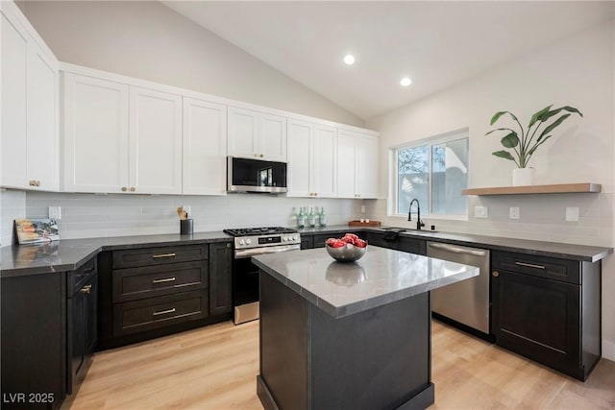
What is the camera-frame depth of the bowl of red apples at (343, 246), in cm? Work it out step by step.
Opposite edges: (325, 246), (367, 246)
Real size across the line of sight ≈ 24.6 cm
Apparent size = 367 - 325 = 42 px
Focal length ≈ 270 px
Distance = focal length * real size / apparent size = 270 * 24.6 / 42 = 158.1 cm
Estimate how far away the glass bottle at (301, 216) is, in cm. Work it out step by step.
Opposite edges: (301, 207), (301, 229)
Real size across the line of sight ≈ 31.8 cm
Apparent size = 229 - 207 = 22 px
Distance = focal length * real size / apparent size = 270 * 31.8 / 22 = 390.3 cm
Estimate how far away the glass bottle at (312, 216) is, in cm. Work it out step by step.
Opposite edges: (312, 207), (311, 228)
Real size across the line of sight ≈ 31.6 cm
Apparent size = sqrt((312 - 311)^2 + (228 - 207)^2) = 21 px
Distance = focal length * real size / apparent size = 270 * 31.6 / 21 = 406.3 cm
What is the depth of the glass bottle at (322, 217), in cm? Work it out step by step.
Opposite edges: (322, 207), (322, 227)
Real size across the line of sight ≈ 31.1 cm
Apparent size = 227 - 207 = 20 px
Distance = focal length * real size / apparent size = 270 * 31.1 / 20 = 419.9 cm
